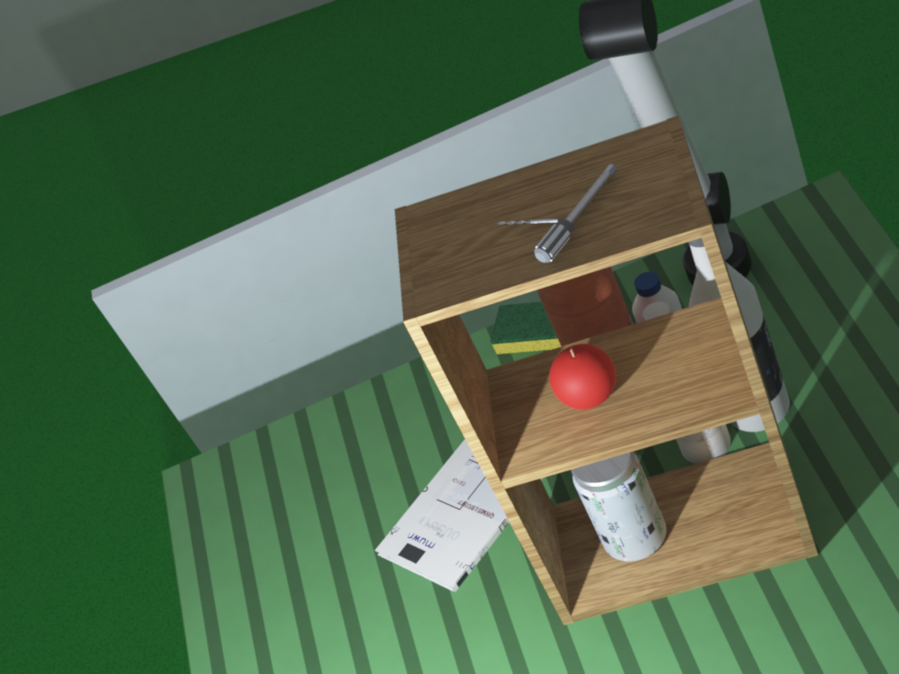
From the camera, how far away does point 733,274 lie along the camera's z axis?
1.766 metres

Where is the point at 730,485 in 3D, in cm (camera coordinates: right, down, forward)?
(32.0, 16.9, 184.3)

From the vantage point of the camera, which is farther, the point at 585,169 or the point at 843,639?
the point at 843,639

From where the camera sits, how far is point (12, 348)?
3.766m

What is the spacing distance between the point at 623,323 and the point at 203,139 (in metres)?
2.432

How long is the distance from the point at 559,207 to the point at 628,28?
306 mm

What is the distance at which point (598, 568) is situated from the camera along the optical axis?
182.9 cm

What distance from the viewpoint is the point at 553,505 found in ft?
6.278

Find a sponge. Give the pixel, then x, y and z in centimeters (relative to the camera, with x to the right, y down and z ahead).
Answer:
(523,329), at (9.6, -1.0, 211.6)

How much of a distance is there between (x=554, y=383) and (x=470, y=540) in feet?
1.168

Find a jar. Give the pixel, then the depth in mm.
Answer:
(621, 506), 1745 mm

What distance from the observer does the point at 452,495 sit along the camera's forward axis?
1.982m

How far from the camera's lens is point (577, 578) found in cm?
182.8

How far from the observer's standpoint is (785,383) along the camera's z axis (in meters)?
1.934

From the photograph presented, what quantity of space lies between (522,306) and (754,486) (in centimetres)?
45.3

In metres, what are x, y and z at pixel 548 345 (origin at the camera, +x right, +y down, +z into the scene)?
(0.128, 0.011, 2.103)

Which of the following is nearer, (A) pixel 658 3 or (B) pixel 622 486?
(B) pixel 622 486

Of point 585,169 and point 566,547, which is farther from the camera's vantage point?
point 566,547

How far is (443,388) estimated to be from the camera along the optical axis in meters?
1.535
